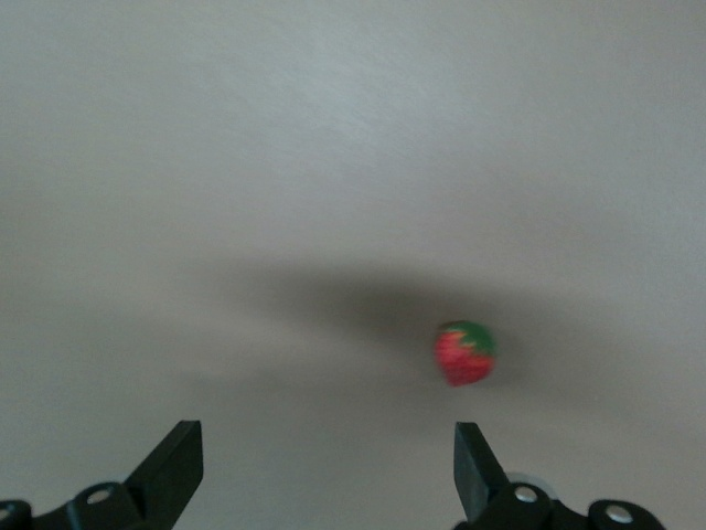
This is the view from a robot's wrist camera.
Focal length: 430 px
distance from camera to the lone strawberry at (x=464, y=352) (m):
0.223
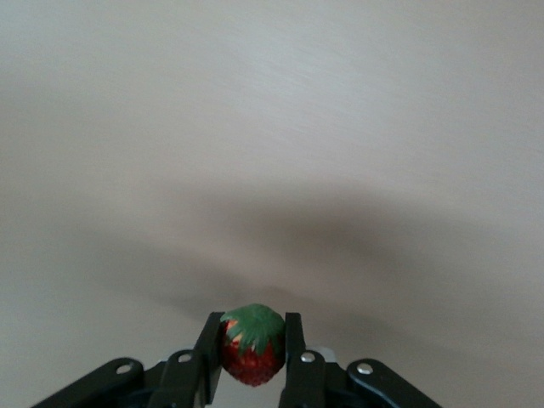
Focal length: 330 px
distance from camera to the strawberry at (x=252, y=346) (m):
0.132
